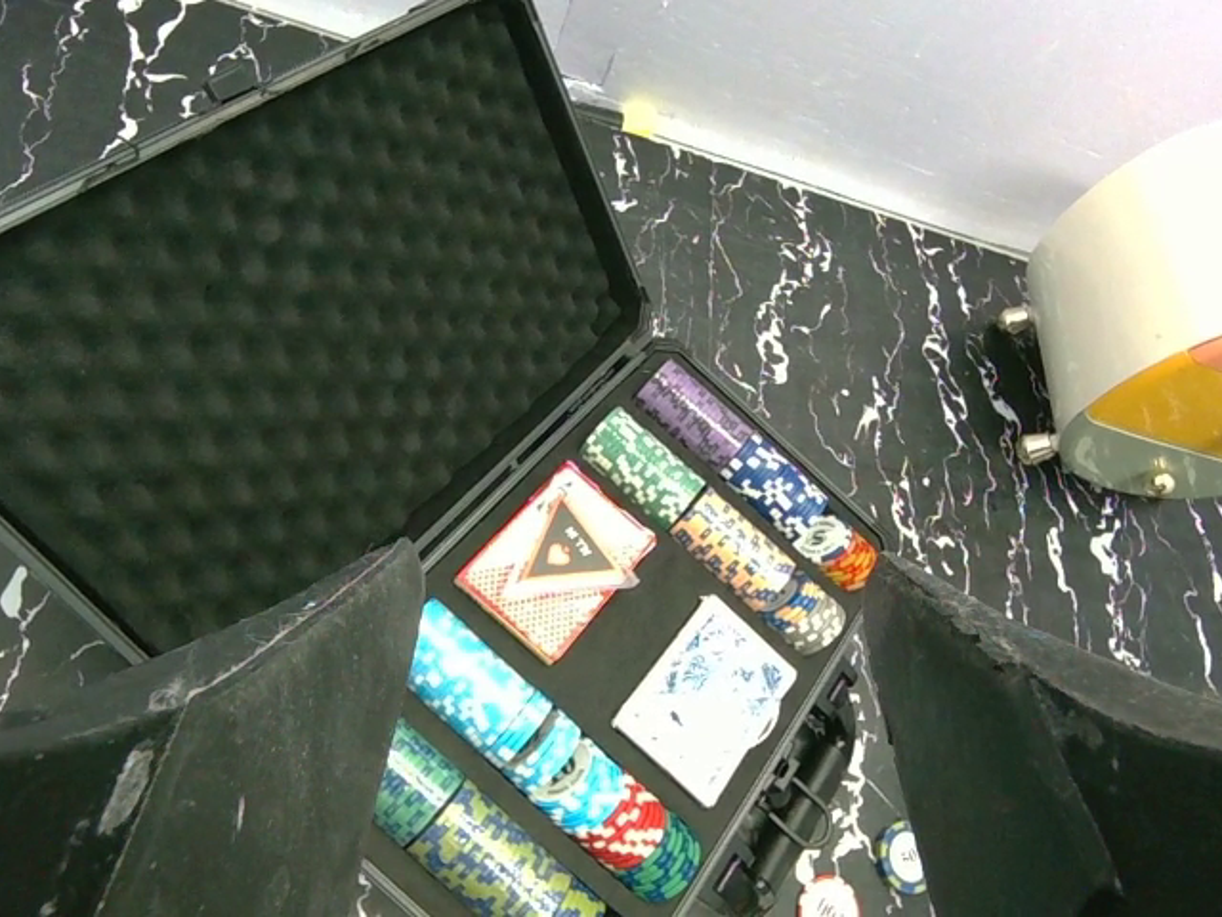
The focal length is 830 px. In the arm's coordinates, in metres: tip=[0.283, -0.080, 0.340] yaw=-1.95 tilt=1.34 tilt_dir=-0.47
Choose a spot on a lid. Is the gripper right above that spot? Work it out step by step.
Lid: at (216, 363)
Spot straight below the gripper: (426, 742)
Error right in the picture ≈ -0.112 m
Error up in the picture ≈ 0.141 m
Picture right, in the arm's axes = (cos(yaw), sin(yaw)) = (cos(-1.95), sin(-1.95)) = (-0.370, -0.929)
Picture up, in the arm's axes = (-sin(yaw), cos(yaw)) = (0.929, -0.370)
Move = error right · picture right + error up · picture up = -0.112 · (-0.370, -0.929) + 0.141 · (0.929, -0.370) = (0.172, 0.052) m
Target = tip + move = (0.283, -0.080) + (0.172, 0.052) = (0.455, -0.028) m
Distance to move = √(0.172² + 0.052²) = 0.180 m
Lined up (within 0.02 m)? 0.180 ≥ 0.02, so no
